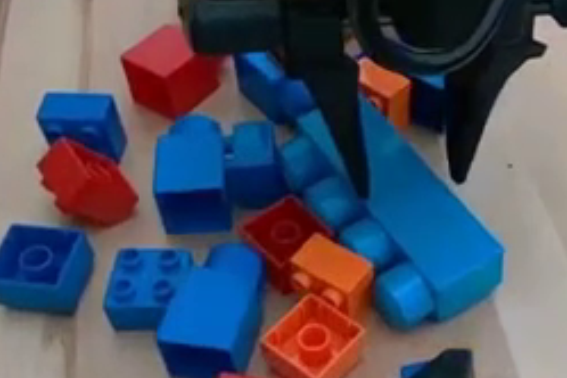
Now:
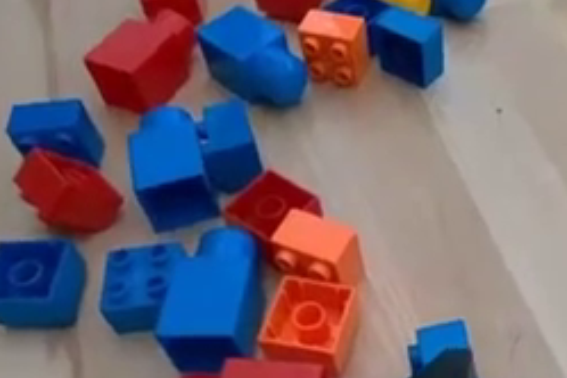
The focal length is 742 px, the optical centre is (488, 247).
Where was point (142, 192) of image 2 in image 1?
[160, 195]
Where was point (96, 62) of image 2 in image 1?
[132, 62]
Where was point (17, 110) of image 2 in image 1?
[49, 97]
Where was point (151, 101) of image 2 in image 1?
[178, 107]
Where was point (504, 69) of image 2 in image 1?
[520, 126]
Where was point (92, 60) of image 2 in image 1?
[128, 59]
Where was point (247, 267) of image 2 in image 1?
[251, 286]
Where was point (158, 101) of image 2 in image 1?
[184, 107]
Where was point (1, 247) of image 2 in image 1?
[15, 229]
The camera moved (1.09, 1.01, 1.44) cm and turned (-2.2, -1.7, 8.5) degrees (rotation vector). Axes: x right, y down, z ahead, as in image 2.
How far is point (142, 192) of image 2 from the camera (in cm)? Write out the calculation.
Match in image 1: (160, 195)
Lens distortion: small
Corrected for the turn = (160, 195) rotated by (2.2, 1.7, -8.5) degrees = (179, 214)
Disparity in x = 179 - 142 = 37 px
Pixels from centre = 179 - 488 = -309 px
Depth = (focal length * move right - pixels from centre * move ahead) / disparity = (742 * 1.09 - (-309) * 1.44) / 37 = (808.78 - (-444.96)) / 37 = 1253.74 / 37 = 33.9 cm
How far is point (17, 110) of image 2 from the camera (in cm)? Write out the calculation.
Match in image 1: (49, 97)
Lens distortion: too large to triangulate
Depth: about 35.4 cm
